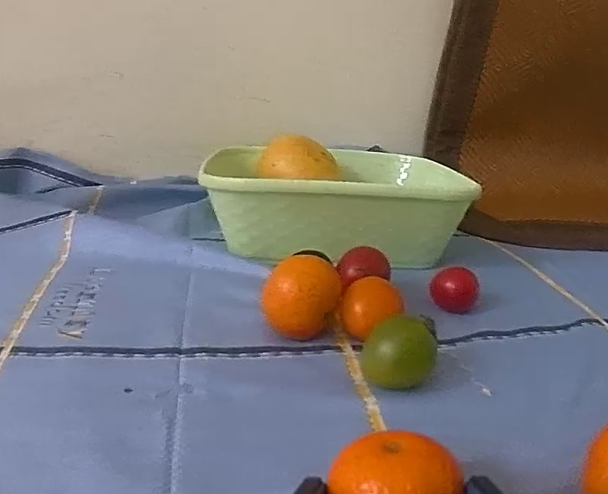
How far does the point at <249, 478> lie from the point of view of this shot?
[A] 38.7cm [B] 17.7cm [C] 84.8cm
[B] 17.7cm
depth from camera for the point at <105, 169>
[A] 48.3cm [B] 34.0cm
[A] 48.3cm
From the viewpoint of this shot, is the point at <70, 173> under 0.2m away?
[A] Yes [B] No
[B] No
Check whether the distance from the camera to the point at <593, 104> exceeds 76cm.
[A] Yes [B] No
[B] No
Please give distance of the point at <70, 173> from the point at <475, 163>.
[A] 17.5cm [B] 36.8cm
[B] 36.8cm
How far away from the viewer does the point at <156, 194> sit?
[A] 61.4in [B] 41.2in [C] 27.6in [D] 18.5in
[D] 18.5in
